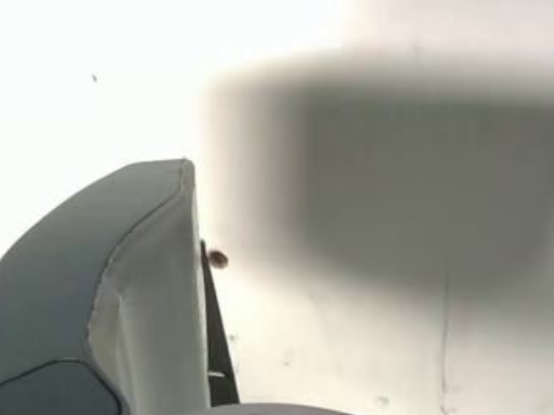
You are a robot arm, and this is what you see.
Operator: Which one is closer to the lens, the surface at (514,322) or the surface at (39,237), in this image?
Robot: surface at (39,237)
Operator: i need the depth for the surface at (531,173)
Answer in centimetres. Digits only.
Robot: 20.5
Operator: Give the depth of the surface at (478,201) relative to the camera. Answer in centimetres. Digits only.
Robot: 21.3
